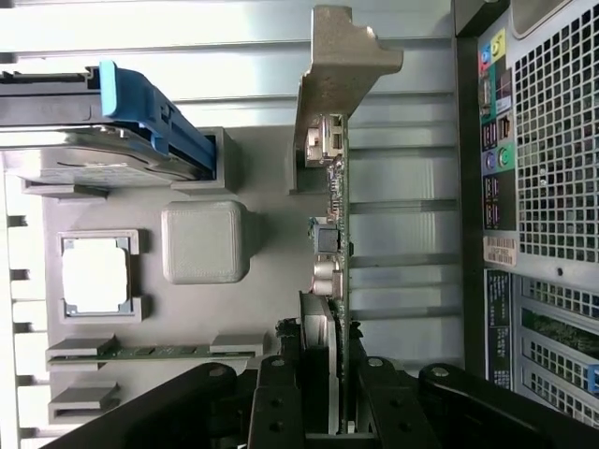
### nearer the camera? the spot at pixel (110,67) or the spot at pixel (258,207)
The spot at pixel (110,67), it seems.

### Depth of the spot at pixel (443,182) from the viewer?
Looks like 26.8 centimeters.

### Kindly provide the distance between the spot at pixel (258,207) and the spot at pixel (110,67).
Straight line: 16.4 centimeters.

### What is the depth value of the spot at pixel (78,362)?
23.9 centimeters from the camera.

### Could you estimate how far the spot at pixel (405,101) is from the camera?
Maybe 26.7 centimeters.

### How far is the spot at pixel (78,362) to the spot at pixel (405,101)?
They're about 28.8 centimeters apart.

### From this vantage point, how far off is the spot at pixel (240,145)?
Roughly 26.5 centimeters.

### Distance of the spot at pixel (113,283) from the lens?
I'd say 24.9 centimeters.

